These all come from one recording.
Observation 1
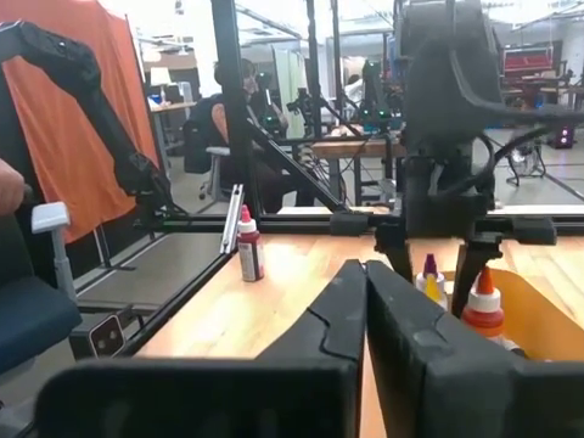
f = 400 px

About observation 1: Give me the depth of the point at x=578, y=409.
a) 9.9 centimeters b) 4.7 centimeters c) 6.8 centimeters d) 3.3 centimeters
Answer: d
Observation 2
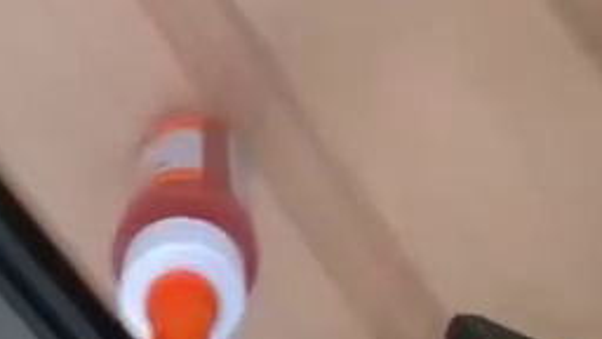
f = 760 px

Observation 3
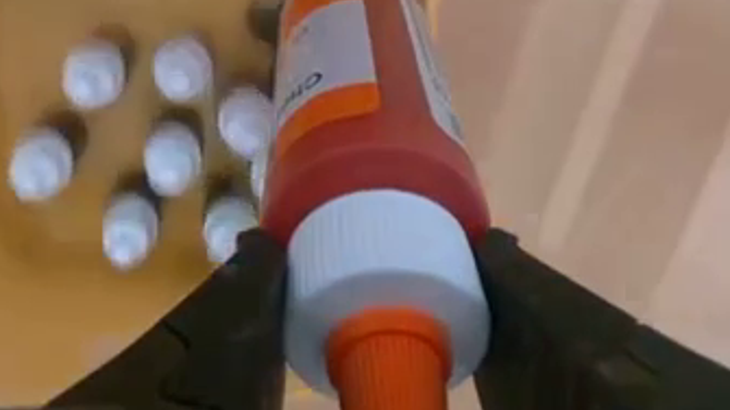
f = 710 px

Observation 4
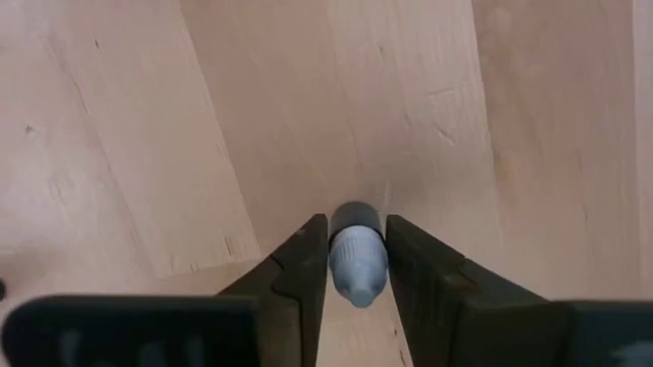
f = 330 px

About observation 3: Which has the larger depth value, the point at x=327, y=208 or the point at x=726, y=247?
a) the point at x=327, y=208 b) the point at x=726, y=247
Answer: b
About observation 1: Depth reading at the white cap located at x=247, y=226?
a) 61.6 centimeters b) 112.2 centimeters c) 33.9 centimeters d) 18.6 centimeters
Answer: a
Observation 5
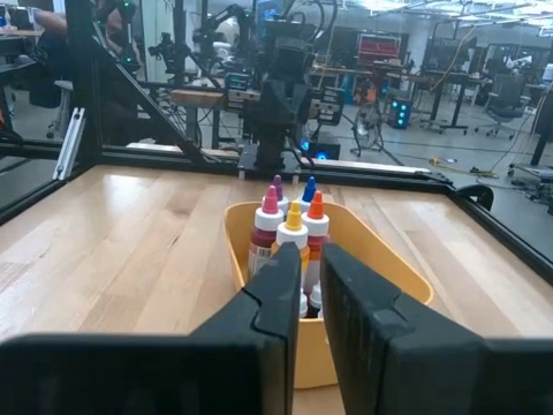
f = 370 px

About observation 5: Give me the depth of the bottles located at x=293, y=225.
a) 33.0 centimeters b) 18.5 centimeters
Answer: a
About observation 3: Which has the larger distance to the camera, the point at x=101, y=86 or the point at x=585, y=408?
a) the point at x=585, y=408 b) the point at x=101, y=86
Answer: b
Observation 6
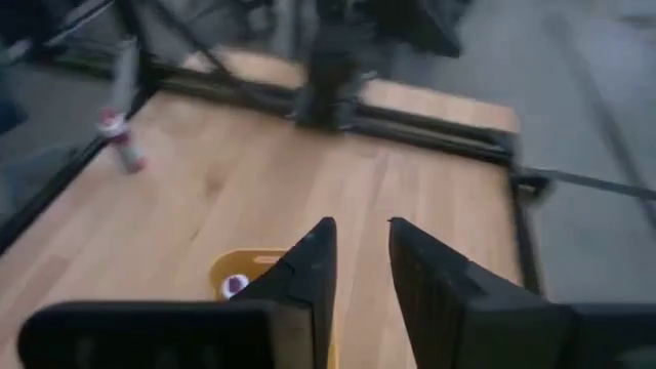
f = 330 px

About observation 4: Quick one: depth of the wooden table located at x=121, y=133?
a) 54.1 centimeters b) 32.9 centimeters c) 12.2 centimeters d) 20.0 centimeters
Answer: c
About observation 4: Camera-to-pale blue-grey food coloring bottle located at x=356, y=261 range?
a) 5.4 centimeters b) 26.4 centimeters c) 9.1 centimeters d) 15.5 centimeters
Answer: c
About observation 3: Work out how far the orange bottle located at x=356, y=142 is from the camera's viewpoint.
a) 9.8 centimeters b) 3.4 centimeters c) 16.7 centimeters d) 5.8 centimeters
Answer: a
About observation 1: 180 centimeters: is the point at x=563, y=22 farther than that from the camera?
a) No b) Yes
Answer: b
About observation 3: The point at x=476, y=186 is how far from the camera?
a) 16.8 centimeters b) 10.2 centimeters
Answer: b
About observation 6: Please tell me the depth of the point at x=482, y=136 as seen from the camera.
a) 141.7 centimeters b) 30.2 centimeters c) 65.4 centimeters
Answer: c
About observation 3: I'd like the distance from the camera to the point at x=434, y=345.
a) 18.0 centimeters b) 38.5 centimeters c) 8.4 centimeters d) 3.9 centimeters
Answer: c
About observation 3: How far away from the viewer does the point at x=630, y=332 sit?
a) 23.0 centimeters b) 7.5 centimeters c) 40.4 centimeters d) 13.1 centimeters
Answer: b
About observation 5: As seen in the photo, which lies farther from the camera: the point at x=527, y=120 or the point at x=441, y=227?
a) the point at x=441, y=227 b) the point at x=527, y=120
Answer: b
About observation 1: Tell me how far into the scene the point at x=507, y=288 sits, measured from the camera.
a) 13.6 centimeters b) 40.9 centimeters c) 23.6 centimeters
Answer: b
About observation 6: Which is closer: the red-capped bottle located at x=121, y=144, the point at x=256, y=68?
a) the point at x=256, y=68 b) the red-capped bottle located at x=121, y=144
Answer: b
